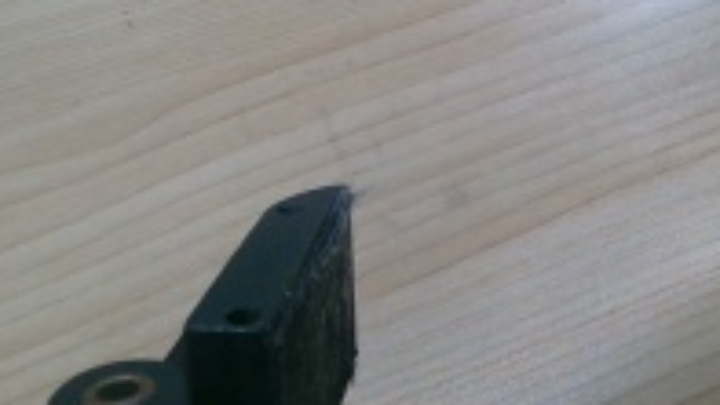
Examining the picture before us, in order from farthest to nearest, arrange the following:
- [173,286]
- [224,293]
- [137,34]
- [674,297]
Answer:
[137,34] → [173,286] → [674,297] → [224,293]

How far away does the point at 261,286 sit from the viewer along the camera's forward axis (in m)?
0.080

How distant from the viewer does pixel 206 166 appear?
0.198 metres

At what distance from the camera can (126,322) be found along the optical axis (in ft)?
0.574

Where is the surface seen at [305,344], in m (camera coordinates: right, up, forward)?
(-0.005, -0.014, 0.081)

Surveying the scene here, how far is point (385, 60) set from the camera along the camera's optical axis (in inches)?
8.29

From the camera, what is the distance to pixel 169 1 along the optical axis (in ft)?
0.786

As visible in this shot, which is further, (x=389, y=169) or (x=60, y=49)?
(x=60, y=49)

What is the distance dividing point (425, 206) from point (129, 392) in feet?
0.374

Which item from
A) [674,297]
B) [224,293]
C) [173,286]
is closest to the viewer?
[224,293]

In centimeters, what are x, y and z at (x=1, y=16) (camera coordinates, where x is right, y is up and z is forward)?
(-10.4, 5.5, 24.7)

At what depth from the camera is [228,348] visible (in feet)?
0.238

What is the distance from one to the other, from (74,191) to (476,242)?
3.85 inches

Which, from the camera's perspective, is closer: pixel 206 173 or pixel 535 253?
pixel 535 253

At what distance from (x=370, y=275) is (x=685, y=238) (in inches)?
2.66

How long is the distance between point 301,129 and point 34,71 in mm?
82

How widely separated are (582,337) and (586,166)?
0.044 metres

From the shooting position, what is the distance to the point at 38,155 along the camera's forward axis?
0.689 ft

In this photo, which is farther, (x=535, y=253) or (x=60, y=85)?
(x=60, y=85)

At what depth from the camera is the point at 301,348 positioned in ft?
0.260

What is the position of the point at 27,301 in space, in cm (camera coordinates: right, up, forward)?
(-7.1, -2.1, 18.3)

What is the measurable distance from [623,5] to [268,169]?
10.5cm

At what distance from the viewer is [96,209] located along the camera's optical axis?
0.642 ft
